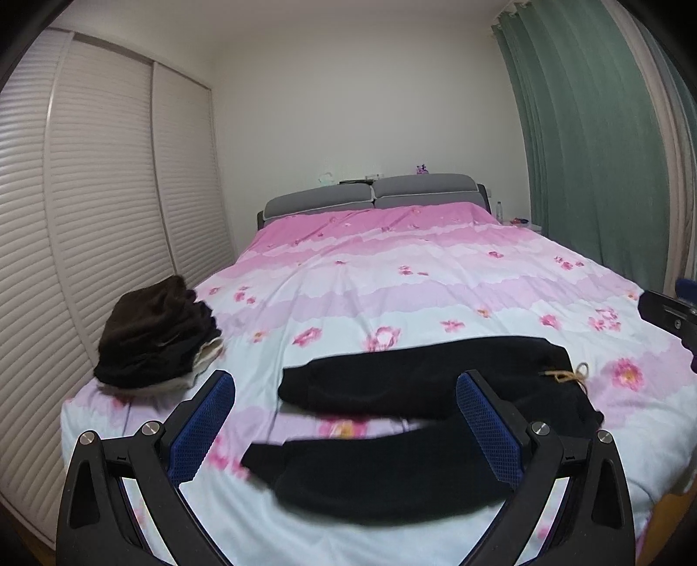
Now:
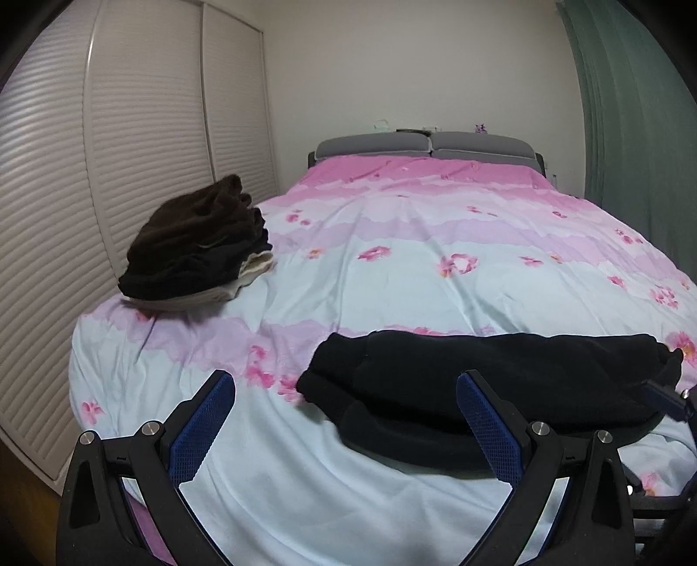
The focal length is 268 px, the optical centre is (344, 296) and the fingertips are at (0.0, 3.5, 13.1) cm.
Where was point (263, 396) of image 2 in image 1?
[220, 476]
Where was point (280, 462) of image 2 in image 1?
[237, 521]
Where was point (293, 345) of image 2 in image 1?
[241, 430]
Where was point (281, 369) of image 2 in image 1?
[232, 452]
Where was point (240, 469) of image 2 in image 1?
[211, 526]
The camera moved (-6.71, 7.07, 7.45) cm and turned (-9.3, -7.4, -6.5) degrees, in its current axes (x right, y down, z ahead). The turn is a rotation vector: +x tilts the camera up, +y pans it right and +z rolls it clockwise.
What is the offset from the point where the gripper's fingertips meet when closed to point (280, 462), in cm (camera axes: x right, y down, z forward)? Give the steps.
Same point in image 1: (237, 521)
Lens distortion: too large to triangulate
Estimated depth ~ 18.4 cm
Right of the camera ~ -5.2 cm
Down from the camera ~ 13.6 cm
From the fingertips = (right, down, depth) - fingertips = (-5.2, 13.6, 18.4) - (0.0, 3.5, 13.1) = (-5.2, 10.1, 5.3) cm
Between the fingers? no
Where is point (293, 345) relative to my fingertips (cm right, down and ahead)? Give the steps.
Same point in image 1: (241, 430)
Lens distortion: too large to triangulate
Estimated depth ~ 33.9 cm
Right of the camera ~ -6.6 cm
Down from the camera ~ 6.3 cm
From the fingertips = (right, down, depth) - fingertips = (-6.6, 6.3, 33.9) - (0.0, 3.5, 13.1) = (-6.6, 2.8, 20.8) cm
Between the fingers? no
